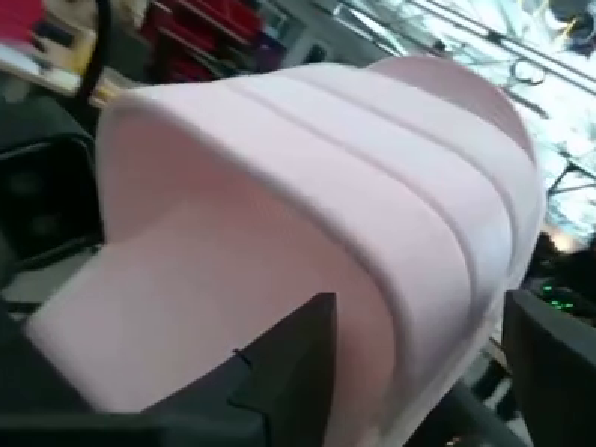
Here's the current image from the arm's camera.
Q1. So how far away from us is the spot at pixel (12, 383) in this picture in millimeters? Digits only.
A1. 99

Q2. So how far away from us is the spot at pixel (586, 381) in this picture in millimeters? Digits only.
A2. 65

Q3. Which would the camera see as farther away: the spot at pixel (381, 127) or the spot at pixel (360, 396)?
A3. spot at pixel (381, 127)

